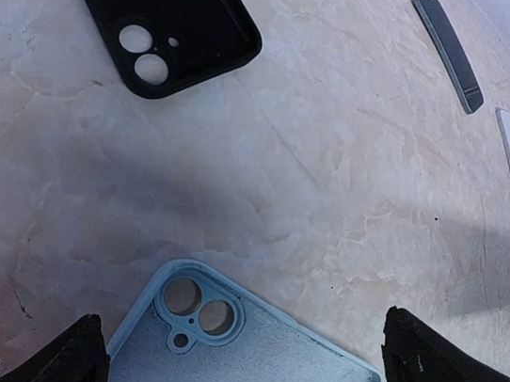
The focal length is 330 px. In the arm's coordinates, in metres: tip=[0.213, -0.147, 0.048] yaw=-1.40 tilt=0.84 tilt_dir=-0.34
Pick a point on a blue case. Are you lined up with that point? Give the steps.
Blue case: pixel (258, 358)
Where the gripper would land if lowered vertically: (195, 313)
Gap right in the picture: about 0.031 m
Gap up in the picture: about -0.025 m
Picture right, in the arm's axes = (cos(yaw), sin(yaw)) = (cos(-1.40), sin(-1.40)) = (0.170, -0.985)
Picture up, in the arm's axes = (-sin(yaw), cos(yaw)) = (0.985, 0.170)
Move = gap right * picture right + gap up * picture up = 0.031 * (0.170, -0.985) + (-0.025) * (0.985, 0.170) = (-0.019, -0.035) m
Target = tip + move = (0.213, -0.147) + (-0.019, -0.035) = (0.194, -0.182) m
Distance to move = sqrt((-0.019)^2 + (-0.035)^2) = 0.040 m
Lined up (within 0.02 m)? 0.040 >= 0.02, so no
